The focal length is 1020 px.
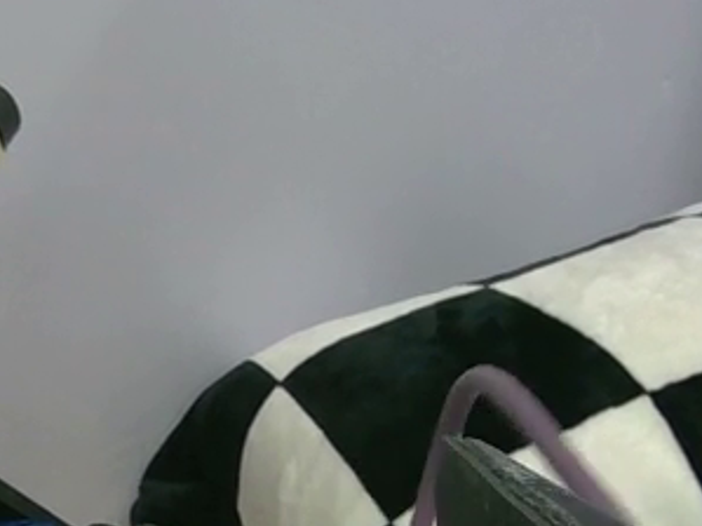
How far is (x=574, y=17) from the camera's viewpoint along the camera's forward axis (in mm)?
833

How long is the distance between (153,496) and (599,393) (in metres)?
0.327

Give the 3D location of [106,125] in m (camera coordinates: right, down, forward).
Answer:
(-0.158, -0.089, 0.645)

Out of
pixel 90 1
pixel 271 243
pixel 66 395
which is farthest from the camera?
pixel 271 243

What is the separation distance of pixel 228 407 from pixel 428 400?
0.520 ft

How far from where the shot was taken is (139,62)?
25.41 inches

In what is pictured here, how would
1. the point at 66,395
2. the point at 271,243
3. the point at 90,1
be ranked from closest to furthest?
the point at 90,1 → the point at 66,395 → the point at 271,243

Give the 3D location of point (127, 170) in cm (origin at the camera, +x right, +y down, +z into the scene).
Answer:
(-14.8, -6.2, 66.3)

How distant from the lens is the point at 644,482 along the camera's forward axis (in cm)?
53.2

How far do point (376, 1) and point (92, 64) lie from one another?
21.2cm

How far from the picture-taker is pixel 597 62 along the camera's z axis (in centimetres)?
86.2

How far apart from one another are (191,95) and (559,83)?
0.316m

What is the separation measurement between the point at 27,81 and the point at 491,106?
368mm

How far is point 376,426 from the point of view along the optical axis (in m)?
0.575

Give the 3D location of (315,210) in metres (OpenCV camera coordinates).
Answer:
(-0.029, -0.038, 0.760)

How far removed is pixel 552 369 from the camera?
0.578 m

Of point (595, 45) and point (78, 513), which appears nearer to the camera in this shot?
point (78, 513)

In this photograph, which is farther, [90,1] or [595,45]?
[595,45]

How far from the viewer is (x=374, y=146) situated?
2.530 ft

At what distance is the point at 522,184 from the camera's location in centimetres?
86.4

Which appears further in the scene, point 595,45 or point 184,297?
point 595,45

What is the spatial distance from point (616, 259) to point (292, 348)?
20.8 centimetres

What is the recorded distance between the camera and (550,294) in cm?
64.7
